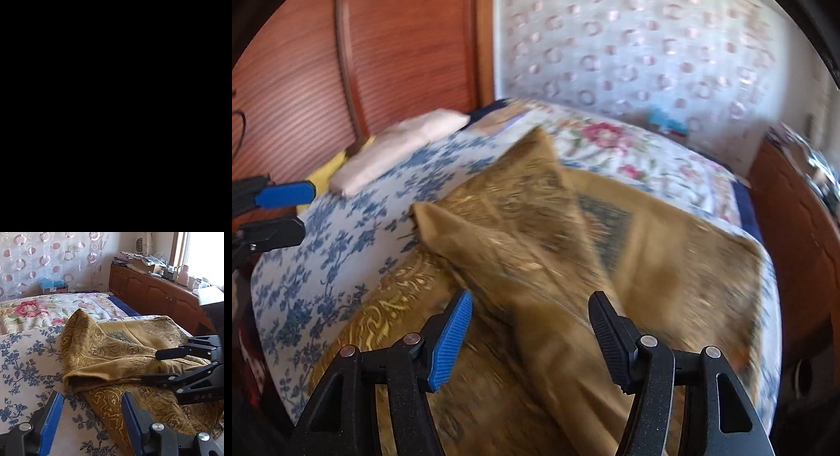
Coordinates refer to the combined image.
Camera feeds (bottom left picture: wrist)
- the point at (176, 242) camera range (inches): 62
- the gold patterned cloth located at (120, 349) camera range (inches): 12
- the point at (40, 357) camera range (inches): 11
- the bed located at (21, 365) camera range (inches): 10
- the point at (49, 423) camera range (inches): 3
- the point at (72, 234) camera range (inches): 63
